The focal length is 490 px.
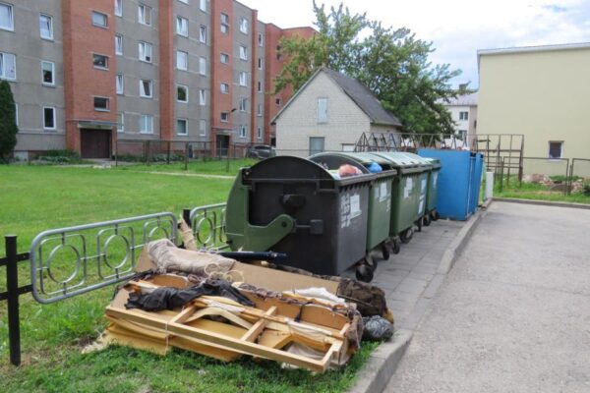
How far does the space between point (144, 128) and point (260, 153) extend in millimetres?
9235

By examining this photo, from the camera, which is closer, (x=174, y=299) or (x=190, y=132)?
(x=174, y=299)

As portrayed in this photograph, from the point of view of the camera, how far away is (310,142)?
115 ft

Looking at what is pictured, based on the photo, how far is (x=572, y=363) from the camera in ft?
13.9

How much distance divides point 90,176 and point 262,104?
111ft

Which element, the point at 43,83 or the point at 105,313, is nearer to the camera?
the point at 105,313

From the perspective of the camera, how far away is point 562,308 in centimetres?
574

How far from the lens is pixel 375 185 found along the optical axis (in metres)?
6.62

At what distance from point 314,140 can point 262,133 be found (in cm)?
1881

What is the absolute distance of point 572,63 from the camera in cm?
2689

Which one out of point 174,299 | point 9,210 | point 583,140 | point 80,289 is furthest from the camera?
point 583,140

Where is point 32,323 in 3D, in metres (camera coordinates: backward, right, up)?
(-4.21, -2.23, -1.09)

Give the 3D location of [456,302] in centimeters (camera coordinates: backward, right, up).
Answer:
(-587, 192, -125)

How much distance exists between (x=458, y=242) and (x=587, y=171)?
21249mm

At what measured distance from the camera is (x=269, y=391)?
3.17 meters

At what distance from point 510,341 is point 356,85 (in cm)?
3378

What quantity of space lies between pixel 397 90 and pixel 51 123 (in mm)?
24361

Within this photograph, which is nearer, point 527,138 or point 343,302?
point 343,302

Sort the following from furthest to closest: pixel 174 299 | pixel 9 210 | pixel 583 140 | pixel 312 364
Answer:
pixel 583 140 → pixel 9 210 → pixel 174 299 → pixel 312 364

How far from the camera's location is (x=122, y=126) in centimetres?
3466

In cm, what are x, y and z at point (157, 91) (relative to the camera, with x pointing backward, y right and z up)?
(-3819, -1060, 809)

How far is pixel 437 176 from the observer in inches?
450

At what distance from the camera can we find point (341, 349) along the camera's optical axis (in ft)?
11.4
